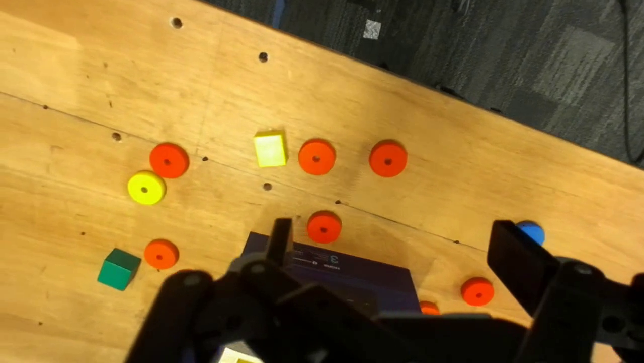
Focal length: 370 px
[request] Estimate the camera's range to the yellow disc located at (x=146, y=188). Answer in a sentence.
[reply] The camera is separated from the yellow disc located at (x=146, y=188) by 15.2 inches.
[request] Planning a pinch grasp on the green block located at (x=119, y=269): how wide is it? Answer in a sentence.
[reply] Measured across, the green block located at (x=119, y=269) comes to 1.4 inches.
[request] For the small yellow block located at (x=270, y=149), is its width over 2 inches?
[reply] no
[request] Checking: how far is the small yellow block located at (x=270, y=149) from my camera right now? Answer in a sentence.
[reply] Measured from the camera, the small yellow block located at (x=270, y=149) is 14.0 inches away.
